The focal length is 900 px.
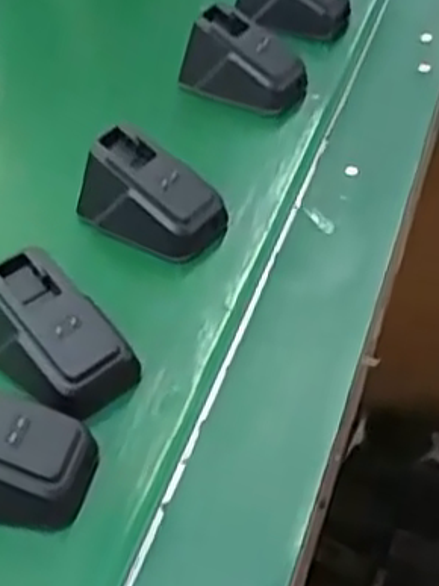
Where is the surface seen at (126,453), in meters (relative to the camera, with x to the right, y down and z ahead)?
(-0.190, 0.330, 1.848)

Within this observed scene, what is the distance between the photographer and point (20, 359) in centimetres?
36.4

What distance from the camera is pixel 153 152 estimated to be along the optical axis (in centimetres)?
43.4

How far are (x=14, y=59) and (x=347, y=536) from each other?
42.60 inches

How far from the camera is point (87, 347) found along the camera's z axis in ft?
1.18

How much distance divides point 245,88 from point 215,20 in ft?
0.14

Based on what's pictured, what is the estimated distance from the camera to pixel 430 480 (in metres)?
0.88

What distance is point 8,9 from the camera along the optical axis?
1.50m

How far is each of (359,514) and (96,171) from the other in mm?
555

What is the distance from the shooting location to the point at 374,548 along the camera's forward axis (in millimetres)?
875

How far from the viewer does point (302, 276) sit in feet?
1.35

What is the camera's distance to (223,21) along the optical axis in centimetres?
51.5

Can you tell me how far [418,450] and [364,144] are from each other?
54.4 centimetres

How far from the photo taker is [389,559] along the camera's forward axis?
0.86 metres

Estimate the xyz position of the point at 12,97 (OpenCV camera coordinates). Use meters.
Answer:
(-0.370, -0.350, 1.663)

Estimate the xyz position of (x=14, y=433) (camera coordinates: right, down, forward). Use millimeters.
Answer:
(-73, 51, 325)
